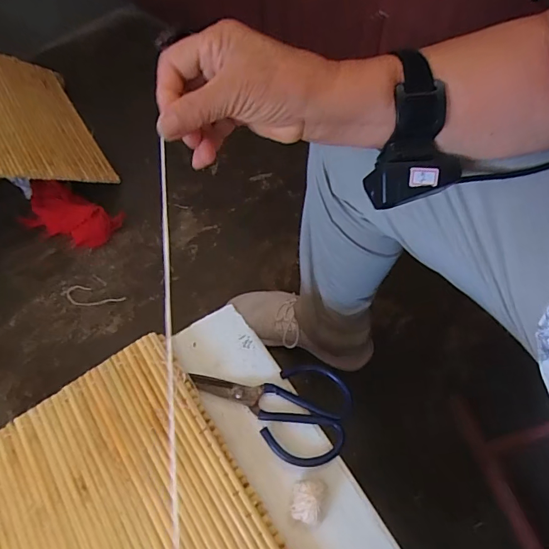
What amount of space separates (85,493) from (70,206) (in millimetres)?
652

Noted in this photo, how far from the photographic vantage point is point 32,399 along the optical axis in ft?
2.416

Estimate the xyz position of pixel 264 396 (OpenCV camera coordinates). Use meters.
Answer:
(-0.012, 0.136, 0.478)

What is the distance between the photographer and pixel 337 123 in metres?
0.302

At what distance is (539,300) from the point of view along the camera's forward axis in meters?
0.380

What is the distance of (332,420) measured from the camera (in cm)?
46.0

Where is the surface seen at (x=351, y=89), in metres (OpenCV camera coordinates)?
(0.051, -0.123, 0.282)

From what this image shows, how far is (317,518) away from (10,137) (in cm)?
85.8

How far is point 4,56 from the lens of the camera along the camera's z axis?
1.011 metres

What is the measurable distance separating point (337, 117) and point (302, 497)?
1.149 feet

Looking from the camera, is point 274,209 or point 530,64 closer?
point 530,64

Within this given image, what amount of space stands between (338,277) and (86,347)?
1.636 ft

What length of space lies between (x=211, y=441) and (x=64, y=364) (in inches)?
17.42

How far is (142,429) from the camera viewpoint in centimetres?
45.0

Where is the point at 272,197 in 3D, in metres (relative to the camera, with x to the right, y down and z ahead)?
(-0.004, -0.168, 0.937)

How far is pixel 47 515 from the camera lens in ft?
1.359

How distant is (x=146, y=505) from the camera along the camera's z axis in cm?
41.4

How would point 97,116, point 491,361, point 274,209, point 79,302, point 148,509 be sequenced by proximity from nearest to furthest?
1. point 148,509
2. point 491,361
3. point 79,302
4. point 274,209
5. point 97,116

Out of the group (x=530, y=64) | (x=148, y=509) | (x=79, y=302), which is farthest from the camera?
(x=79, y=302)

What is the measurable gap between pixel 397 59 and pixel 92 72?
1.132 metres

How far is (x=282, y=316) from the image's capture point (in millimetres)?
721

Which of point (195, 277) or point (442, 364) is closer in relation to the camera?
point (442, 364)

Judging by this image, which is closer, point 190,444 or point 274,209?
point 190,444
